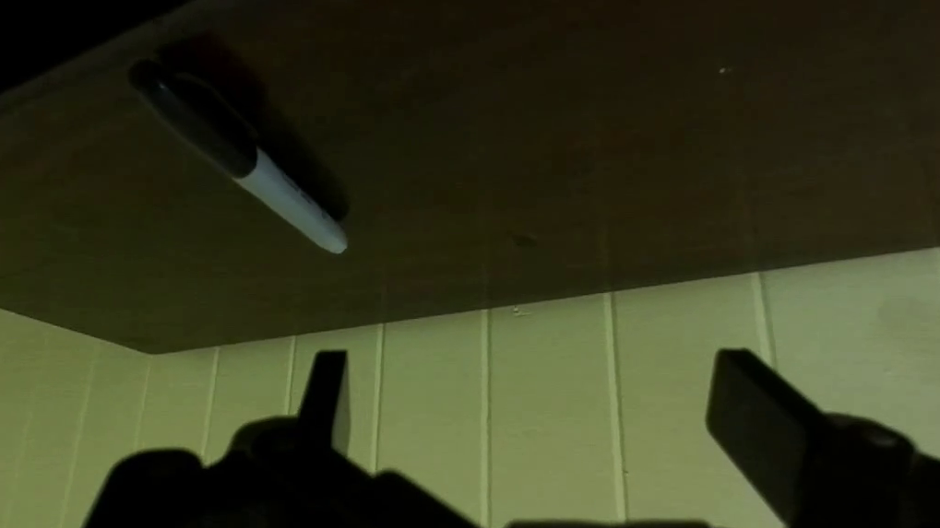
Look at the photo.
the marker seen at <184, 102> z distance from camera = 0.21 meters
